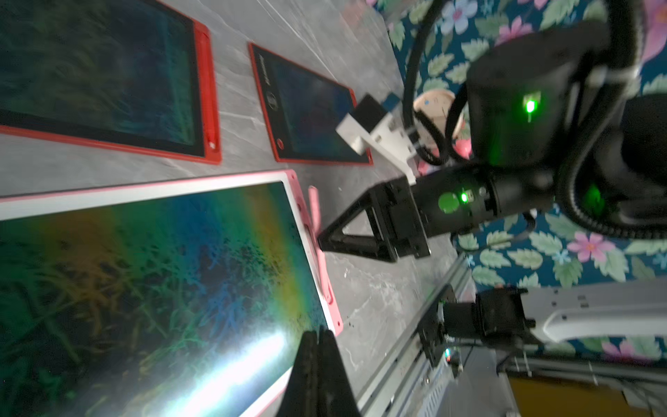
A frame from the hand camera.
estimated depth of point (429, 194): 19.7 cm
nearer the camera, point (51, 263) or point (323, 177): point (51, 263)
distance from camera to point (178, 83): 20.5 cm
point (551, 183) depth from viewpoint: 16.9 cm
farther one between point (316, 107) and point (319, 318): point (316, 107)
